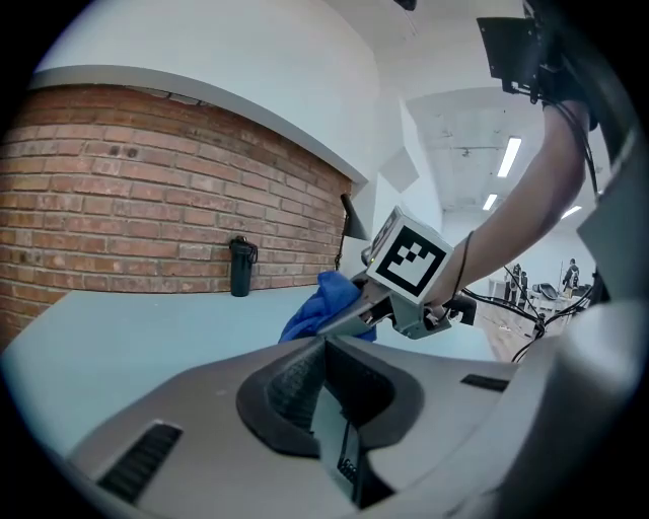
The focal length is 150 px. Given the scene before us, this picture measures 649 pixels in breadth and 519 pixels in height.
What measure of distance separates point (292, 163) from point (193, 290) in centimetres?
66.9

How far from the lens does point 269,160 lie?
22.09 inches

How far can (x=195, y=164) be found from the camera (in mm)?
375

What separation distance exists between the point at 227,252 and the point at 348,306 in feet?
1.683

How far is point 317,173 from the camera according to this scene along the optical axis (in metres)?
0.756

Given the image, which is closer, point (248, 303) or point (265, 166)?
point (248, 303)

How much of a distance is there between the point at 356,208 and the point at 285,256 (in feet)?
1.799

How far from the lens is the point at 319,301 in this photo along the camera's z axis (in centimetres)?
19.9

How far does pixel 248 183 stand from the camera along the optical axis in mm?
526

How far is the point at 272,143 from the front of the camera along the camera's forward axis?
0.552 m

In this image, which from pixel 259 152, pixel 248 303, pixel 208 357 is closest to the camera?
pixel 208 357

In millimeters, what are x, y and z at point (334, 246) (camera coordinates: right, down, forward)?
(59, -72, 929)

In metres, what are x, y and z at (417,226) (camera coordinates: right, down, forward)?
(0.080, -0.028, 0.119)

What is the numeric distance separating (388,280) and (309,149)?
0.729m

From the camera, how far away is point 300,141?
56.4cm

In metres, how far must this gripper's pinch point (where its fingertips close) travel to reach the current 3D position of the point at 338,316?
0.075

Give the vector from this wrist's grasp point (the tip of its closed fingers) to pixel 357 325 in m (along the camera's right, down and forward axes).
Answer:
(0.030, 0.025, 0.058)

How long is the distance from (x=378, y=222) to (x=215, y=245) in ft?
2.800

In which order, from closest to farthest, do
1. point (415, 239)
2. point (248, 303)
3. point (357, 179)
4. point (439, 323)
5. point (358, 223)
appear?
point (415, 239) < point (439, 323) < point (248, 303) < point (358, 223) < point (357, 179)

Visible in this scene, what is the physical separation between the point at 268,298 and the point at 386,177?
1.003 m

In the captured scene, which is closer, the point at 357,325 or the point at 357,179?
the point at 357,325

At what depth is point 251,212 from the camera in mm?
555

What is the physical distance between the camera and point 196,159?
373 mm

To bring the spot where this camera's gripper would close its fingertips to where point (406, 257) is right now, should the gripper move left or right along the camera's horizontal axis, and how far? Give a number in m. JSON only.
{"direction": "right", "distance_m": 0.065}

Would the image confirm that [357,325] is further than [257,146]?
No

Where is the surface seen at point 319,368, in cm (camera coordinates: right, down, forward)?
(-0.3, 7.4, 9.0)

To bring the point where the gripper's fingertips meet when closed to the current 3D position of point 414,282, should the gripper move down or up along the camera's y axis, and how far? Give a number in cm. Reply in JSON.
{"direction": "up", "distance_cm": 3.2}
